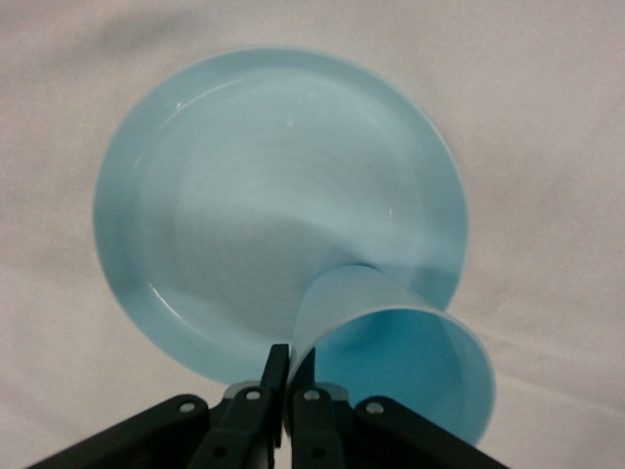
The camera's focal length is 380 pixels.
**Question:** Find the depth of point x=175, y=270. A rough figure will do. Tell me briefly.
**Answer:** 21 cm, roughly.

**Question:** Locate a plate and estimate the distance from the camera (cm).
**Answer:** x=245, y=195, 19 cm

